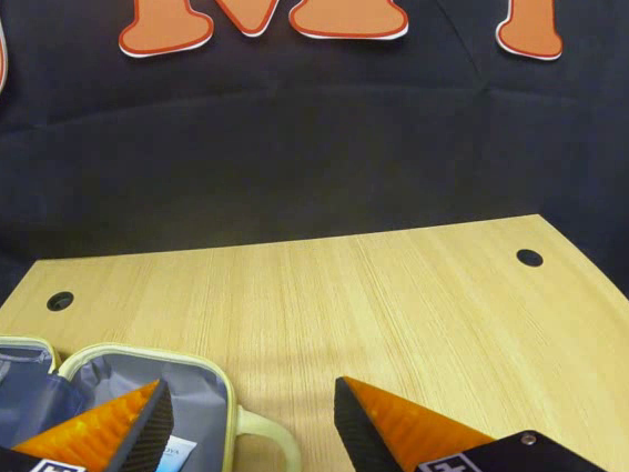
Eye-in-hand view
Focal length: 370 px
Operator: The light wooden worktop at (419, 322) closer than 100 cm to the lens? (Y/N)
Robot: Y
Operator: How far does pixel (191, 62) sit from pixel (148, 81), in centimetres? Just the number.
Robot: 6.3
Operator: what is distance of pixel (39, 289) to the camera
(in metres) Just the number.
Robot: 0.520
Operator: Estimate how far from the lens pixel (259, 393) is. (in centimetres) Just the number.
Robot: 38.9
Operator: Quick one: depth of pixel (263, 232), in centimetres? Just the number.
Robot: 60.1
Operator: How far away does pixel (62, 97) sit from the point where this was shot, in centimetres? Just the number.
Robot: 35.9
